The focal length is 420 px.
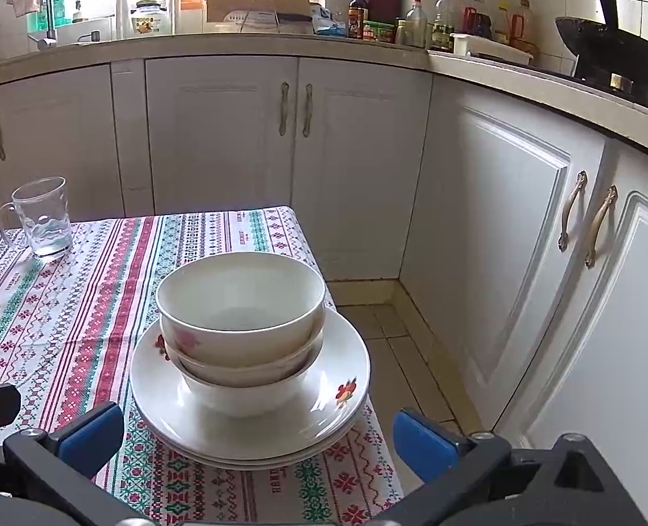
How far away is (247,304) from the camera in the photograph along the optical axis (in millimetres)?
299

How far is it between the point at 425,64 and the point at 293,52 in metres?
0.345

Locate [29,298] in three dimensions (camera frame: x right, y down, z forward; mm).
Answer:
(-346, 33, 406)

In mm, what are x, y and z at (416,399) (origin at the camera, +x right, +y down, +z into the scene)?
(253, 356, 1060)

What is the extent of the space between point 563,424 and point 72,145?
128.6 centimetres

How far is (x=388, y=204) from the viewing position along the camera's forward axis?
123.3cm

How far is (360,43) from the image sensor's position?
94.5 centimetres

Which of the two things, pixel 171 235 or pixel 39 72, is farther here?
pixel 39 72

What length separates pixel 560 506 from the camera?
0.053m

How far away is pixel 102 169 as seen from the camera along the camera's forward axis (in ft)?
3.240

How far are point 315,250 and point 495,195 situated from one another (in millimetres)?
586

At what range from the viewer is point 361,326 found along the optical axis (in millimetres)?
1297

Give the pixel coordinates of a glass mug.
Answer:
(40, 217)

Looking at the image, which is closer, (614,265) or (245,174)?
(614,265)

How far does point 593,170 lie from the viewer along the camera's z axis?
1.872ft

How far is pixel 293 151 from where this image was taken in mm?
1097

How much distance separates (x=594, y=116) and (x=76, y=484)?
0.695 m

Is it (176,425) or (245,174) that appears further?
(245,174)
